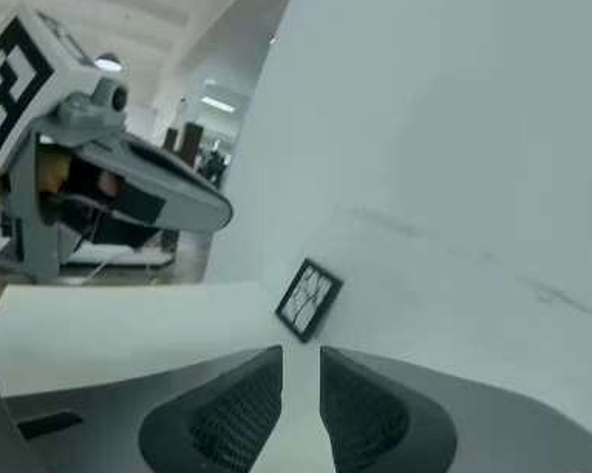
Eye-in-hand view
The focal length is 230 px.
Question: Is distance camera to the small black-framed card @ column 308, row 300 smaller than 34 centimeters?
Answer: No

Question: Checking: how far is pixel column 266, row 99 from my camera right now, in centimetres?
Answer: About 75.0 centimeters

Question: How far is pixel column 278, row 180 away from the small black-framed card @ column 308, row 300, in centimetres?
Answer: About 34.1 centimeters

